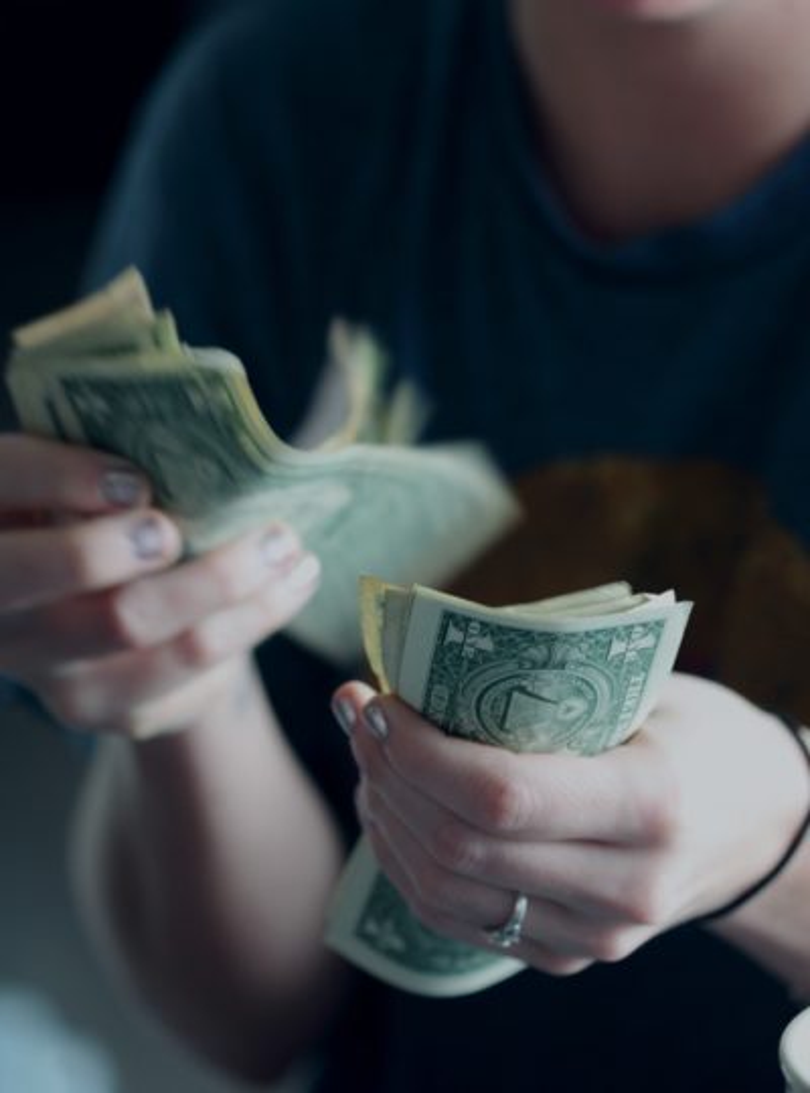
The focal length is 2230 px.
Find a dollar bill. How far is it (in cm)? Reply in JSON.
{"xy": [497, 707], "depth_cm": 51.9}
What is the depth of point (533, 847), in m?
0.533
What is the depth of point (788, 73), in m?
0.722
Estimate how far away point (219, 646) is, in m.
0.622
